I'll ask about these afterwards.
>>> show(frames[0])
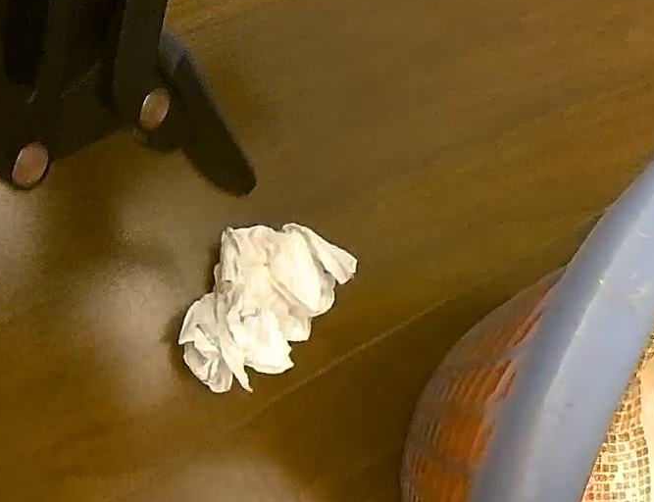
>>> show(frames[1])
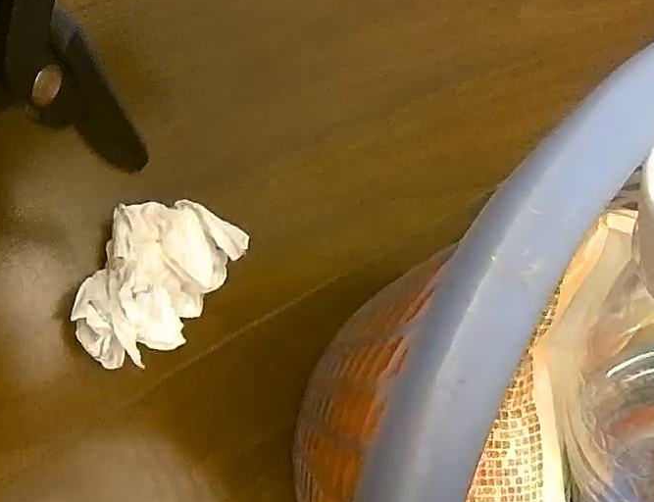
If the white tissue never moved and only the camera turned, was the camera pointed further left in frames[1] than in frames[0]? No
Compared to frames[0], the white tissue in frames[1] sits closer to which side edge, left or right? Left
